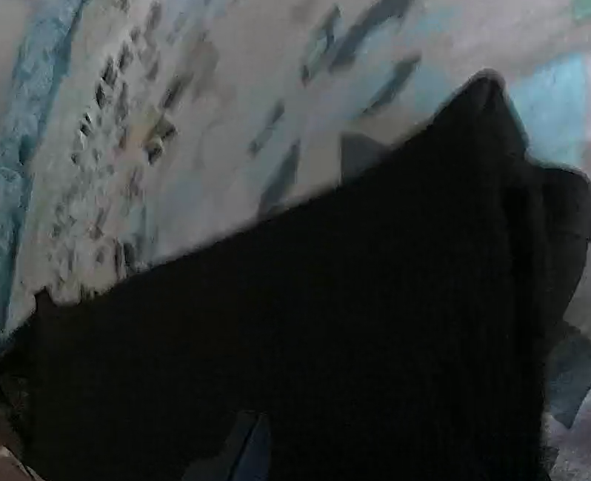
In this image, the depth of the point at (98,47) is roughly 0.767 metres.
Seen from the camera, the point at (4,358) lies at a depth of 0.554 metres.
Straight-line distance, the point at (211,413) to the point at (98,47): 0.816 metres.
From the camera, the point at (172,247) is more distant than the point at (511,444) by 0.178 metres.
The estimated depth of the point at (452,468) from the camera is 0.094 metres.
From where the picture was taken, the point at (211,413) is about 0.181 metres away.
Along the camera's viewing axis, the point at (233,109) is 0.243 metres out.
